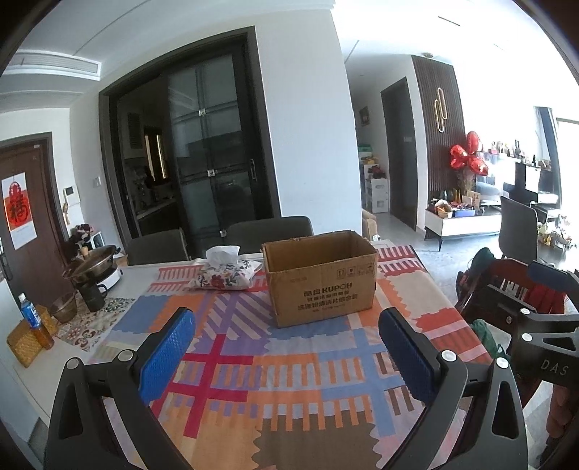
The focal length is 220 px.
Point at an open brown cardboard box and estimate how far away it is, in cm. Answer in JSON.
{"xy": [320, 277], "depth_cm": 42.9}
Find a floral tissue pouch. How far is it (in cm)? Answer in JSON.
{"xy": [226, 273], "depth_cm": 63.9}
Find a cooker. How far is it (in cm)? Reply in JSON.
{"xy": [96, 261], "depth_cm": 64.7}
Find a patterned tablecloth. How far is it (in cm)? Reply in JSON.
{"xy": [290, 380], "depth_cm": 34.5}
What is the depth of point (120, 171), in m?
1.602
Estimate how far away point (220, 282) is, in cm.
63.2
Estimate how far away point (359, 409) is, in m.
0.267
